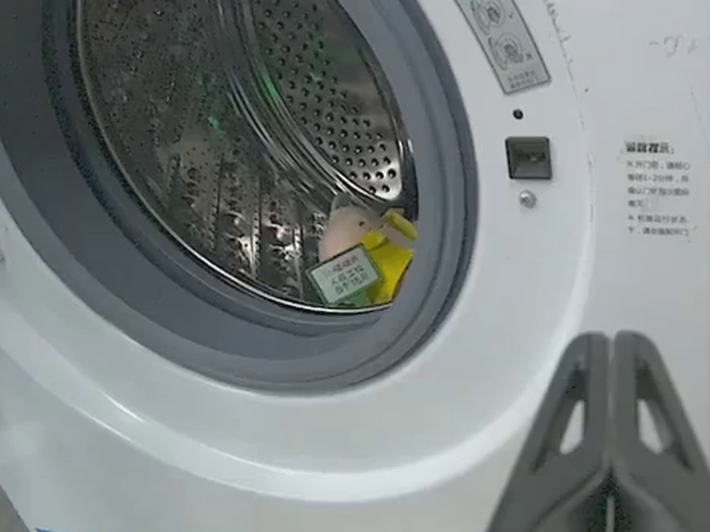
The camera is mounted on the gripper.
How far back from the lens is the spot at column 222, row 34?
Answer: It's about 61.7cm away.
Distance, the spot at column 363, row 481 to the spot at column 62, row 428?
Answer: Around 24.7cm.
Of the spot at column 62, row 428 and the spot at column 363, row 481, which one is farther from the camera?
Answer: I think the spot at column 62, row 428.
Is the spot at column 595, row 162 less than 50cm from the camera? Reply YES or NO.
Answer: YES
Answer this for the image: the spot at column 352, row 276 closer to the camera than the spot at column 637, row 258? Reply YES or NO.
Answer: NO
